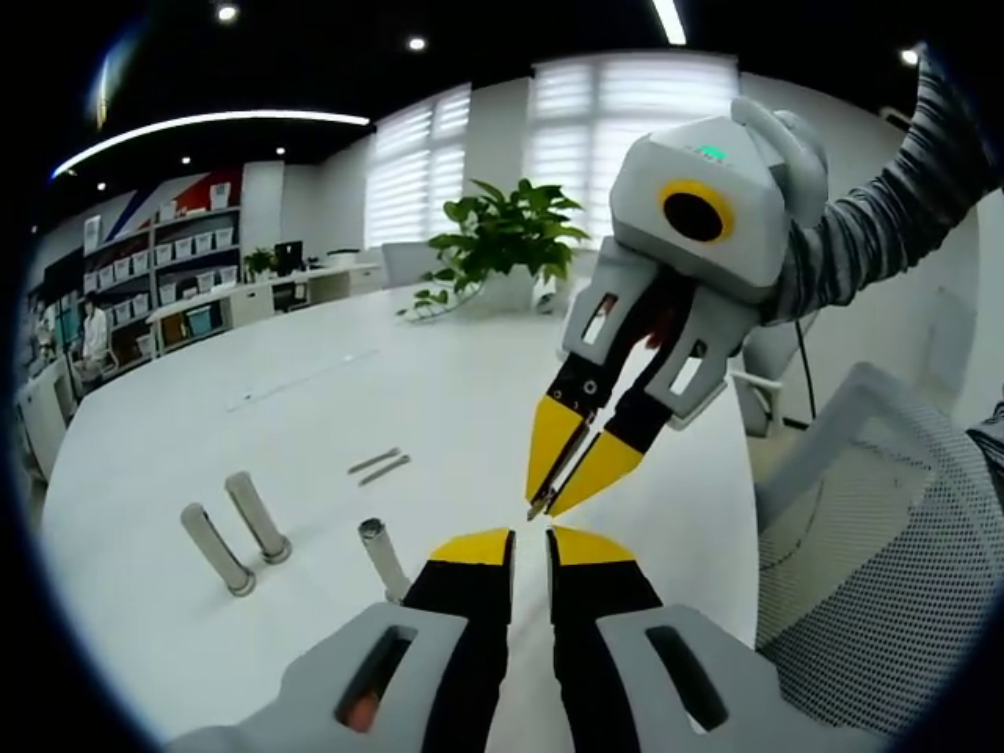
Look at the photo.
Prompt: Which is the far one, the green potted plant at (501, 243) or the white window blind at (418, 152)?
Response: white window blind

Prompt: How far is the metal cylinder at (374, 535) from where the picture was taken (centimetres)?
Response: 12.9

